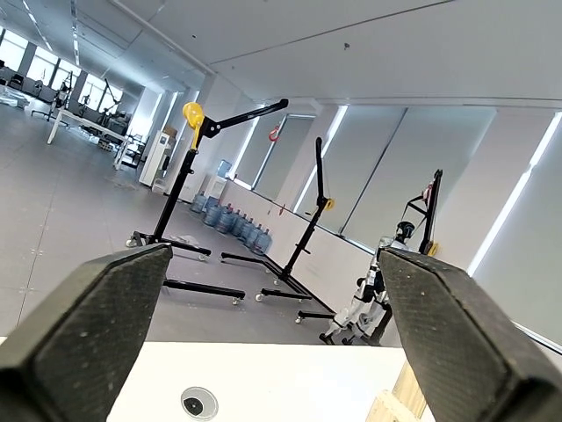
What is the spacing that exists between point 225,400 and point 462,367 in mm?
461

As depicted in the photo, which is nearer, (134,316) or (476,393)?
(476,393)

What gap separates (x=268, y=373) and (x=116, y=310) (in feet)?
1.78

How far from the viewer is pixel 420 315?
7.3 cm

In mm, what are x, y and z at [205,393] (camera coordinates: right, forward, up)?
(-120, 424, -258)

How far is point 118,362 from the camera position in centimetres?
6.8

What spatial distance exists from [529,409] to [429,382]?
25 mm

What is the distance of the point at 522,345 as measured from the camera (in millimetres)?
50

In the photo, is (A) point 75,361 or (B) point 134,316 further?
(B) point 134,316

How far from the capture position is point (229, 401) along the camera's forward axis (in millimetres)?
430

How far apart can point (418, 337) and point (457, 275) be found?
0.067ft

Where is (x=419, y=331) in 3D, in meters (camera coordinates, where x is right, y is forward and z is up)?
(0.038, 0.073, -0.028)

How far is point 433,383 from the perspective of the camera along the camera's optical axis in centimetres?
6.7

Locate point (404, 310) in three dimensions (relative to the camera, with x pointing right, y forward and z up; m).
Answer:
(0.038, 0.082, -0.025)

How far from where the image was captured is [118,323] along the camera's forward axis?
0.222 ft

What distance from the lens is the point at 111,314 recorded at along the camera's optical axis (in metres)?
0.07

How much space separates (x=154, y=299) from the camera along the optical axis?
89 millimetres

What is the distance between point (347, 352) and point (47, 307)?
857mm

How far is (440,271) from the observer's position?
0.226 feet

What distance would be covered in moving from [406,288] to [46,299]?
0.09 metres
